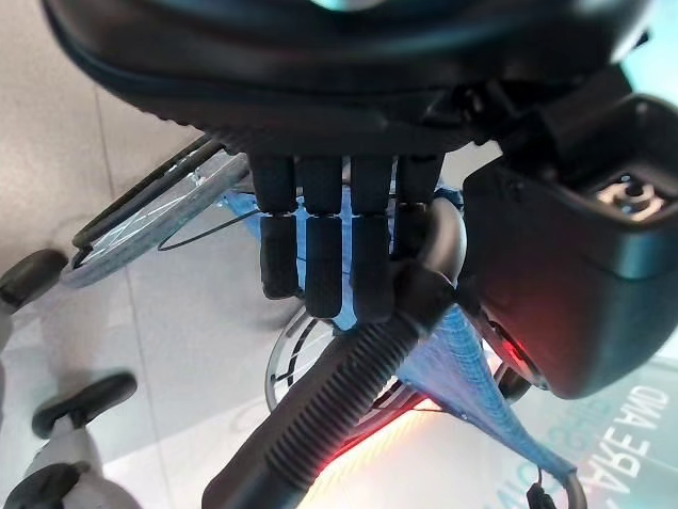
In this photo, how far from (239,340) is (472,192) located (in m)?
0.947

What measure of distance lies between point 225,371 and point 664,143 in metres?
0.997

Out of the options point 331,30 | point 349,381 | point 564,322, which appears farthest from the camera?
point 349,381

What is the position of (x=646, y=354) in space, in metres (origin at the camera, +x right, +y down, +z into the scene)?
(0.061, 0.020, 0.061)

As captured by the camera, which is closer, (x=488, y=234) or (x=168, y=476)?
(x=488, y=234)

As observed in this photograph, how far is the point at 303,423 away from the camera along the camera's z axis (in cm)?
9.8

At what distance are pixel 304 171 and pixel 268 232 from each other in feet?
0.095

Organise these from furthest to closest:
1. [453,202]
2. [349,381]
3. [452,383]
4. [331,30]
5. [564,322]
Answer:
1. [452,383]
2. [453,202]
3. [349,381]
4. [564,322]
5. [331,30]

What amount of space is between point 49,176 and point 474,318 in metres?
0.807

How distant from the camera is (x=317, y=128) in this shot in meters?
0.064

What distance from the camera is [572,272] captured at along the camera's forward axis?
0.059 meters

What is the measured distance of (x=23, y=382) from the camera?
64.7 cm

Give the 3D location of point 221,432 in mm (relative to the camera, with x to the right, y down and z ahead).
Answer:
(-329, 498, 912)

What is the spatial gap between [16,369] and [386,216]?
0.857 m

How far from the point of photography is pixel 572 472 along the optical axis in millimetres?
351

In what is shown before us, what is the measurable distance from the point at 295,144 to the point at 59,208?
0.783 m

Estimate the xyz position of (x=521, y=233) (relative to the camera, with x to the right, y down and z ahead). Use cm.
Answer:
(3.9, -0.5, 6.8)

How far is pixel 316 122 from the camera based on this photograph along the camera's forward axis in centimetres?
6.1

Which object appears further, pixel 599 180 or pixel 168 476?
pixel 168 476

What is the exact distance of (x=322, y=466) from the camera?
0.099 metres

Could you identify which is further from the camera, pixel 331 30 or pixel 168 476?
pixel 168 476

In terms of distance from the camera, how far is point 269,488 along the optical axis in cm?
9.3

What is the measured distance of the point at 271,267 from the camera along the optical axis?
4.71 inches
